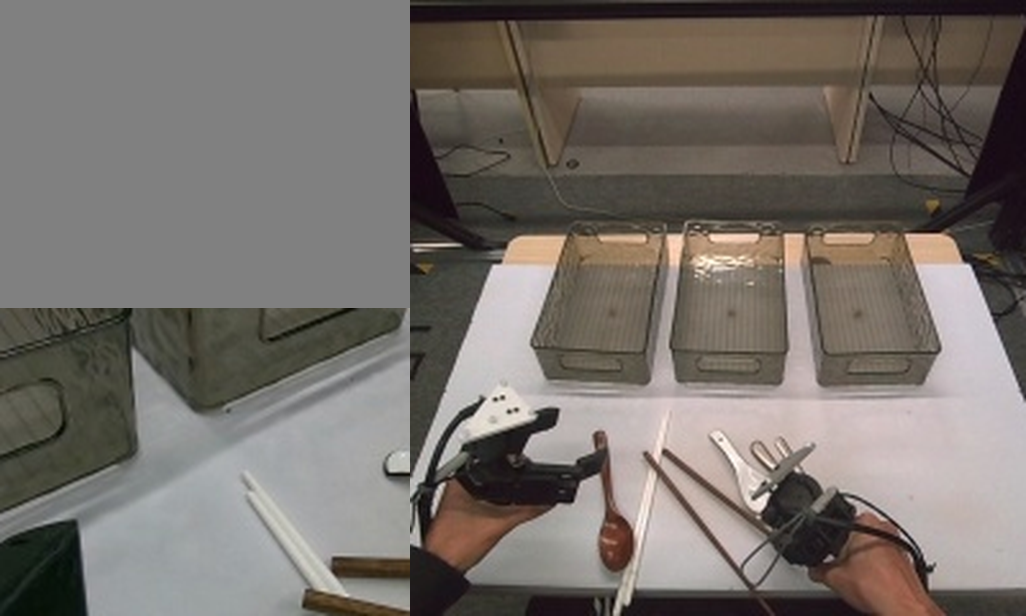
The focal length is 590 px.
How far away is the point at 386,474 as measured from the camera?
0.898ft

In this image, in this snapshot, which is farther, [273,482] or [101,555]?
[273,482]

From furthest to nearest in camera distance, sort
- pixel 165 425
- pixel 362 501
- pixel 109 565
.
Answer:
pixel 165 425
pixel 362 501
pixel 109 565

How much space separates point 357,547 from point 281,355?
111 millimetres

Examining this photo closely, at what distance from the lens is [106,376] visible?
0.240m

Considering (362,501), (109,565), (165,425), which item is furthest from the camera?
(165,425)

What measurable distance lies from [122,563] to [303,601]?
76 millimetres

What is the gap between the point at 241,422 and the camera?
29.9cm

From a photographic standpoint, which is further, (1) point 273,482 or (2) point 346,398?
(2) point 346,398

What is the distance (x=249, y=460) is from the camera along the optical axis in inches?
11.09

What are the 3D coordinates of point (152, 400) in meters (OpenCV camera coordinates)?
(-0.026, -0.031, 0.309)

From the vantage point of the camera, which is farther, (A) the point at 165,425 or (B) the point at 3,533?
(A) the point at 165,425

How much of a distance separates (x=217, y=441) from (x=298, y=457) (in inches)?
1.59

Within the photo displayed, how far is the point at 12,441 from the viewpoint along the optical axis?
0.934 ft

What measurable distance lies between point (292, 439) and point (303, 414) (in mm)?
19

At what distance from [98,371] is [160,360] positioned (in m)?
0.080

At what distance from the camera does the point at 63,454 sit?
0.836ft

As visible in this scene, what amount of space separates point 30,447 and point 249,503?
95 mm

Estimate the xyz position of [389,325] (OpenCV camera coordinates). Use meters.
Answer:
(0.110, -0.080, 0.343)

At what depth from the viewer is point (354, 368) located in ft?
1.079

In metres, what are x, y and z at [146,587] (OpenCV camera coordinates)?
(-0.023, 0.050, 0.235)

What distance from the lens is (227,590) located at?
0.234 meters

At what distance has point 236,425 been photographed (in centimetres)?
29.8
